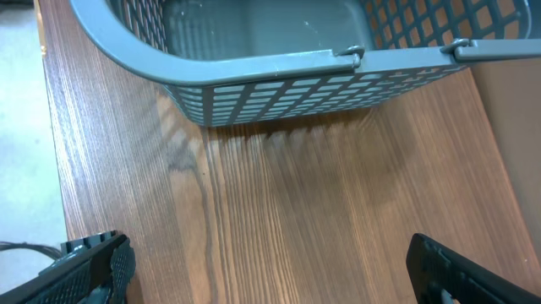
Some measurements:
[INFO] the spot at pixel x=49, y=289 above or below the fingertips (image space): below
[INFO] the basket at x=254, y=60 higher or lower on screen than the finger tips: higher
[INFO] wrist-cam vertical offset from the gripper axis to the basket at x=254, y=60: up by 4.8 cm
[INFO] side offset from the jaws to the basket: left by 1.0 cm
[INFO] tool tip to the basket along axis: 11.0 cm
